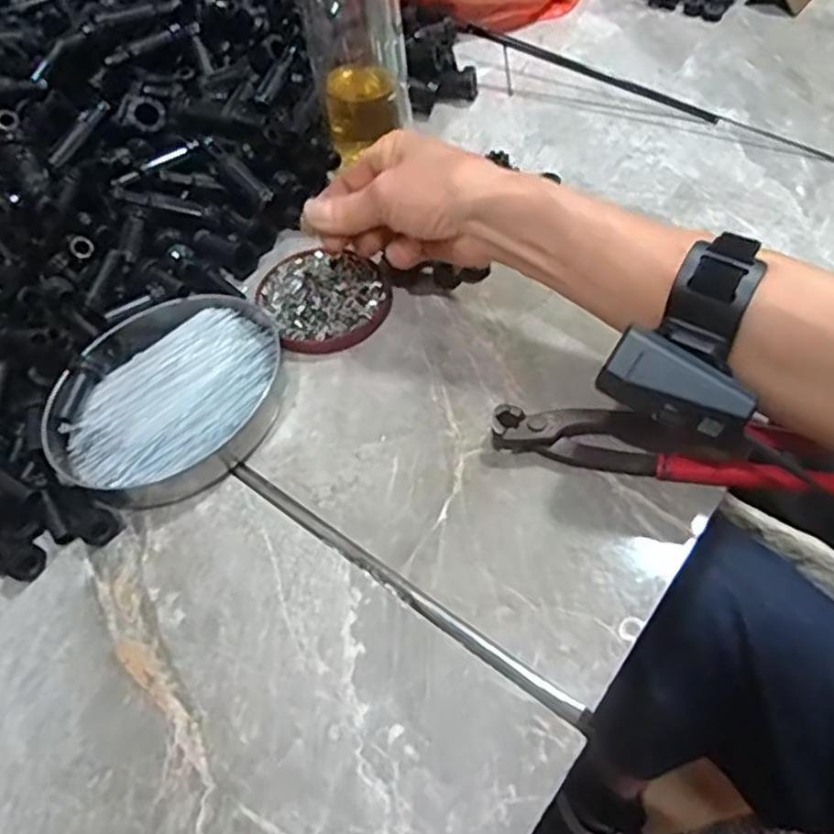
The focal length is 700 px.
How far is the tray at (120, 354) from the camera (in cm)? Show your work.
Opposite edges: (44, 407), (279, 407)
True span ≈ 13.3 cm
Span in pixels = 279 − 44 = 235 px
Depth = focal length × true span ÷ span in pixels = 700 × 13.3 ÷ 235 = 39.6 cm
